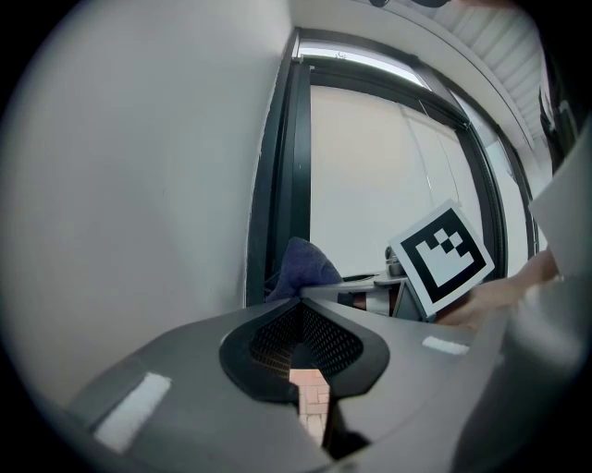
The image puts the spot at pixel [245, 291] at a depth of 208 mm.
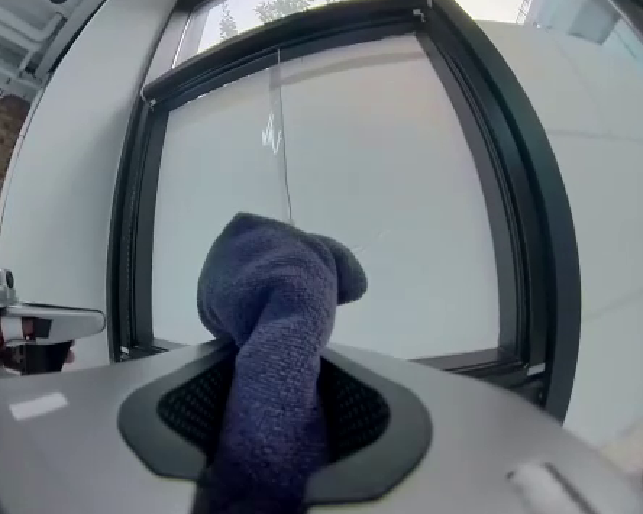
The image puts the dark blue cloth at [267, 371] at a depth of 67 mm.
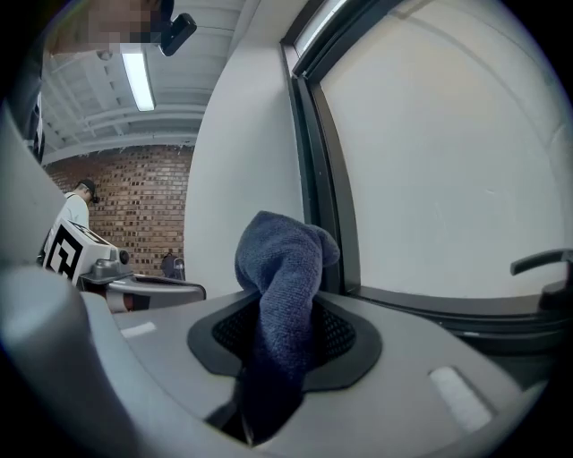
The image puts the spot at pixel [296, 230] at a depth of 106 mm.
